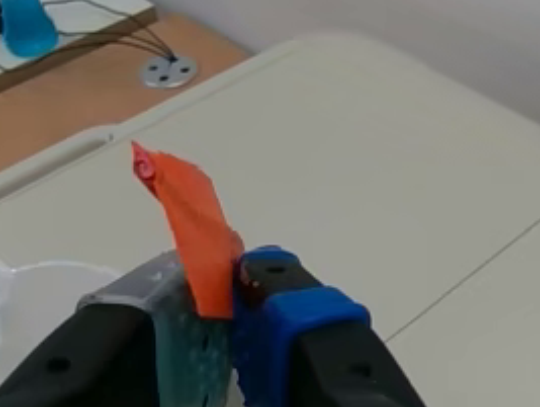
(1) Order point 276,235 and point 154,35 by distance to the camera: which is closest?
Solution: point 276,235
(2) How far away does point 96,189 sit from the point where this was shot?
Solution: 535 millimeters
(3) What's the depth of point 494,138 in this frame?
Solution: 541 millimeters
